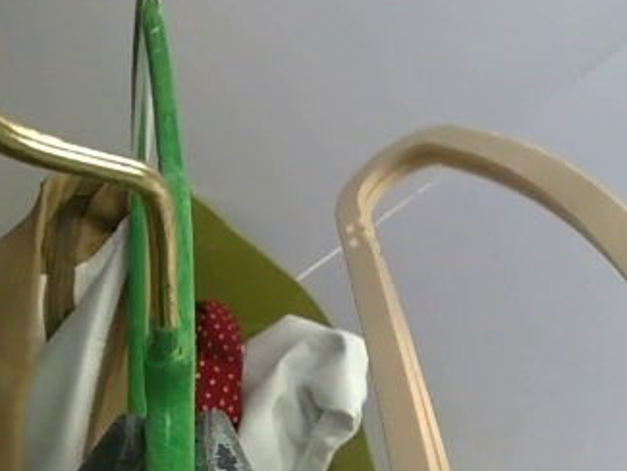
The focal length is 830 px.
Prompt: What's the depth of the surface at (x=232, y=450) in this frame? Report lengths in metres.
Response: 0.117

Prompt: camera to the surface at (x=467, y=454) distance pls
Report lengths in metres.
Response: 0.812

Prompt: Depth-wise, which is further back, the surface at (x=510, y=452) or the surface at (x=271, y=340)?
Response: surface at (x=510, y=452)

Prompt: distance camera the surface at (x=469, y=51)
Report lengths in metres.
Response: 0.793

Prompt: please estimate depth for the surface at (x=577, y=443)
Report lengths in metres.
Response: 0.764

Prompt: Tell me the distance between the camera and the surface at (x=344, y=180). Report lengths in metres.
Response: 0.872

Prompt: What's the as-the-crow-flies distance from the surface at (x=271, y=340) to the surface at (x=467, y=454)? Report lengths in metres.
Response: 0.255

